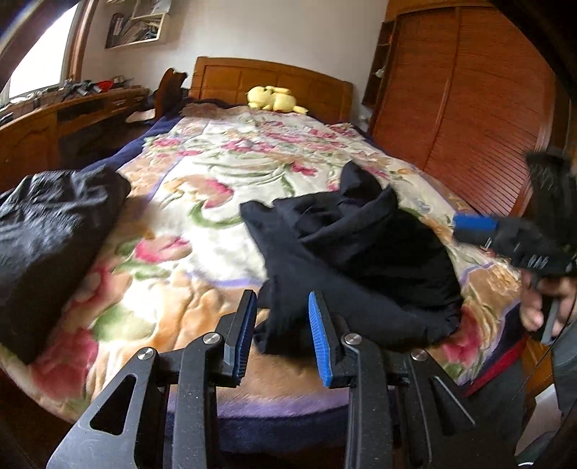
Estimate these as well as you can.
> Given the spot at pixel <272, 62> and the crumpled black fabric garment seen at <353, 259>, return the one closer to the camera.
the crumpled black fabric garment seen at <353, 259>
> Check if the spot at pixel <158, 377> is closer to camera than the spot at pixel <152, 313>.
yes
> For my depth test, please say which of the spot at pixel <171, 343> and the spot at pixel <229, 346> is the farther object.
the spot at pixel <171, 343>
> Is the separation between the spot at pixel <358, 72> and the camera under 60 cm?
no
